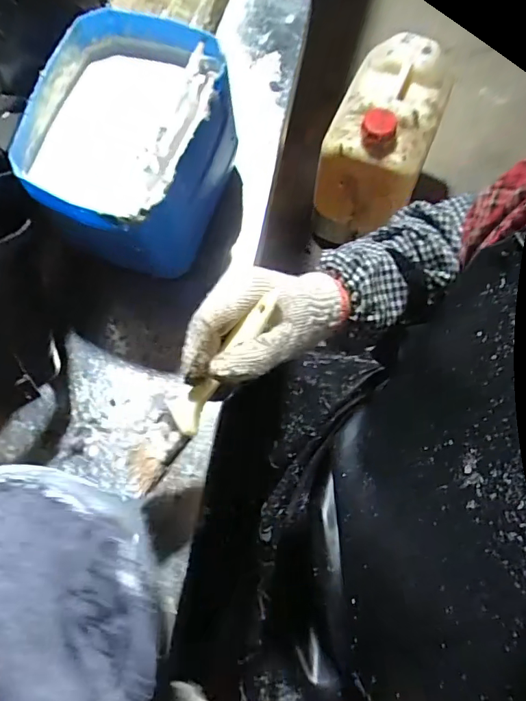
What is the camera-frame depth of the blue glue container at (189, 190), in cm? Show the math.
Opposite edges: (176, 20), (85, 247)
True size parallel to the image plane ≈ 22.2 cm
Apparent size = sqrt((176 - 85)^2 + (247 - 20)^2) = 245 px
Focal length ≈ 480 px
Depth = focal length * true size / apparent size = 480 * 22.2 / 245 = 43.5 cm
